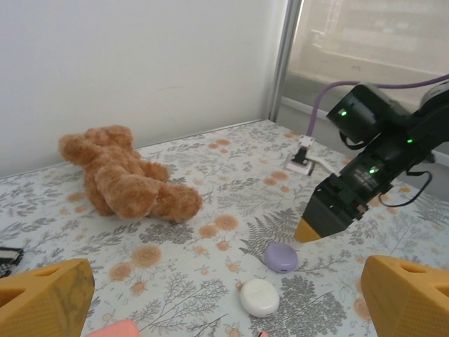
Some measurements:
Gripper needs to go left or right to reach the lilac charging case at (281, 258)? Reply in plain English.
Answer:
Relative to my fingers, the lilac charging case at (281, 258) is on my right.
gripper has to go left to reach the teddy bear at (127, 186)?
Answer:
yes
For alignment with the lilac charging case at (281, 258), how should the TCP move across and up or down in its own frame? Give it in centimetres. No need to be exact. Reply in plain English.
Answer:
Aligning the claw with the lilac charging case at (281, 258) in the gripper's frame takes 8 centimetres right and 22 centimetres down.
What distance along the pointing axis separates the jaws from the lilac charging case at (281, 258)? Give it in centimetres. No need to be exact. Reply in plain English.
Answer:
Counting only the direction the gripper points, the lilac charging case at (281, 258) is ahead of the jaw tips by 24 centimetres.
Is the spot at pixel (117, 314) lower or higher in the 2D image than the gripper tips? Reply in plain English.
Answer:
The spot at pixel (117, 314) is lower in the 2D image.
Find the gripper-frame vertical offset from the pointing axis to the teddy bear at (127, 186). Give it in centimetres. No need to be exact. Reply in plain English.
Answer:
The gripper's vertical error to the teddy bear at (127, 186), expressed in its own frame, is 11 centimetres down.
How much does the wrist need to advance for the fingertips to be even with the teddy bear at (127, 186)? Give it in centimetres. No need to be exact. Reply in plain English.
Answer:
Counting only the direction the gripper points, the teddy bear at (127, 186) is ahead of the jaw tips by 26 centimetres.
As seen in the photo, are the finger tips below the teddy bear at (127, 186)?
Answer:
Yes.
